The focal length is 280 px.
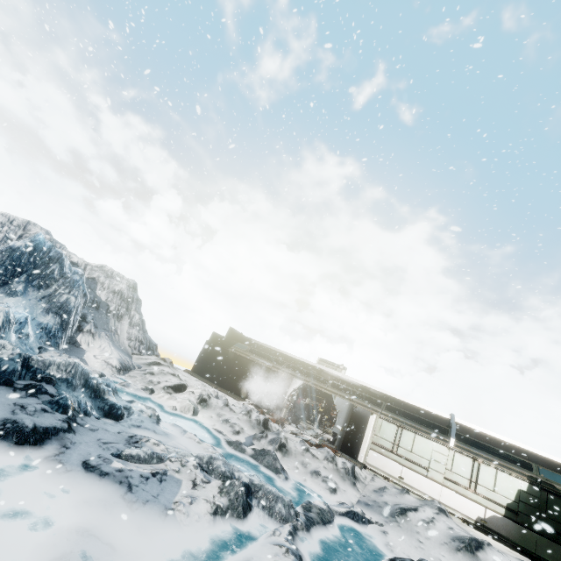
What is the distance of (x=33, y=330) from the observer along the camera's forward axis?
1328cm

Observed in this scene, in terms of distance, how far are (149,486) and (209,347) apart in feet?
57.8

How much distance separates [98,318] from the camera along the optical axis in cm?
1888

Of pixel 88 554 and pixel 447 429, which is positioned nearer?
pixel 88 554

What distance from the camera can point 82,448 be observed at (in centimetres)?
637

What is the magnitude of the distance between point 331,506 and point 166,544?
7249 mm

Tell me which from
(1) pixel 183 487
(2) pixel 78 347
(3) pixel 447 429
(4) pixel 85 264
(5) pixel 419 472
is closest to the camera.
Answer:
(1) pixel 183 487

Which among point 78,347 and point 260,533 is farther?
point 78,347

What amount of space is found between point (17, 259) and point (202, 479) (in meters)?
16.3

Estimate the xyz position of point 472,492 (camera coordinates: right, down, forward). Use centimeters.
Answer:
(922, 1014, 1344)

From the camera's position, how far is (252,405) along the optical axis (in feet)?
61.7

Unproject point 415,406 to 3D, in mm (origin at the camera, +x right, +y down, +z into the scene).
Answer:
(8829, 8254, 18406)

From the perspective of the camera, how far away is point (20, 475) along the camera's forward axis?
5086 mm

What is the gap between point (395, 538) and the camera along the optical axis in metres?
9.66

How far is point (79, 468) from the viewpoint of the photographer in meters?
5.68

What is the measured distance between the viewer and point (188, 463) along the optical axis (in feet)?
24.3

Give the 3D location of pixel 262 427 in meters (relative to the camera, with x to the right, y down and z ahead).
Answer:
(-0.96, 7.83, 14.95)

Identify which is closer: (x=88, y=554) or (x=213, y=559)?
(x=88, y=554)

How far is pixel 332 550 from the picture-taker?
25.2 ft

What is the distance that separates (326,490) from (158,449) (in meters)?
7.49

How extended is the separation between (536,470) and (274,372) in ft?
47.9

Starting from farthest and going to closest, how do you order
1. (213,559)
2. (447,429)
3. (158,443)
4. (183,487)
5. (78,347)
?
(447,429) → (78,347) → (158,443) → (183,487) → (213,559)

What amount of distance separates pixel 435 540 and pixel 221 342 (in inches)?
700
